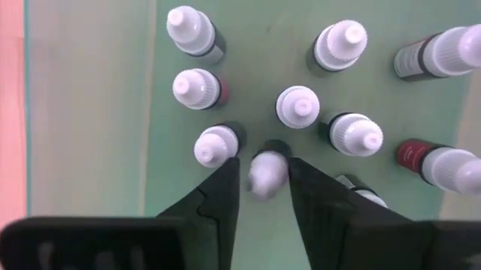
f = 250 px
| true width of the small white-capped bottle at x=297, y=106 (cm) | 1.8 |
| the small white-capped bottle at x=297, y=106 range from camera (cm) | 9.2 |
